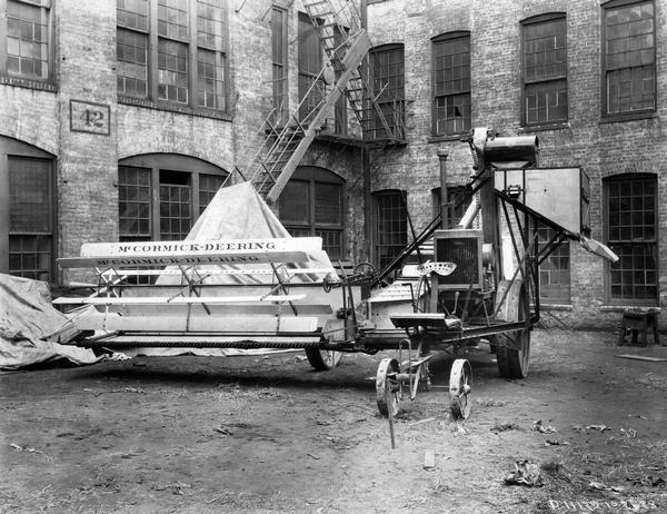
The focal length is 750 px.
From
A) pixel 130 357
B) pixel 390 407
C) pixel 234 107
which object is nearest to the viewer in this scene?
pixel 390 407

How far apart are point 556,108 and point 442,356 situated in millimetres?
7904

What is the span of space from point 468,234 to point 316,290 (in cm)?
219

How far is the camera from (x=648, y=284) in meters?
16.5

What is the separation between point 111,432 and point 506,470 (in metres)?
3.78

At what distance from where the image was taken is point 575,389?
9.69 m

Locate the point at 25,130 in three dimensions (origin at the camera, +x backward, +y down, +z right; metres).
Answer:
(-13.23, -2.23, -5.46)

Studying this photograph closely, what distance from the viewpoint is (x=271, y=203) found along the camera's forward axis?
15.1 meters

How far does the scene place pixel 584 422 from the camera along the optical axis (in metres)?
7.73

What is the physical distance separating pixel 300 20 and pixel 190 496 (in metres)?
14.9

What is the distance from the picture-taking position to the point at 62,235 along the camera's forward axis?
13688 millimetres

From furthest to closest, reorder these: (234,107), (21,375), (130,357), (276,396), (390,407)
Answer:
(234,107) → (130,357) → (21,375) → (276,396) → (390,407)

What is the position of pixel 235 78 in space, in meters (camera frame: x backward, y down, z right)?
(-16.58, -3.96, -2.18)

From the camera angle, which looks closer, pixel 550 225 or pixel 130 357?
pixel 550 225

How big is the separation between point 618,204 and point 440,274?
963cm

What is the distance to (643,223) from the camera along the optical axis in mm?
16547

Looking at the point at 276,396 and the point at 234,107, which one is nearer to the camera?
the point at 276,396

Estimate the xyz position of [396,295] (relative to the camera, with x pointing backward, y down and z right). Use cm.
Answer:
(-1033, 53, 87)

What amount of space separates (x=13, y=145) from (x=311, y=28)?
26.9 feet

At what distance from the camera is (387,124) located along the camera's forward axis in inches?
733

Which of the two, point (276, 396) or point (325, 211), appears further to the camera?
point (325, 211)

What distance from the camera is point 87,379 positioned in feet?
34.2

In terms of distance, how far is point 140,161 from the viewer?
49.2 ft
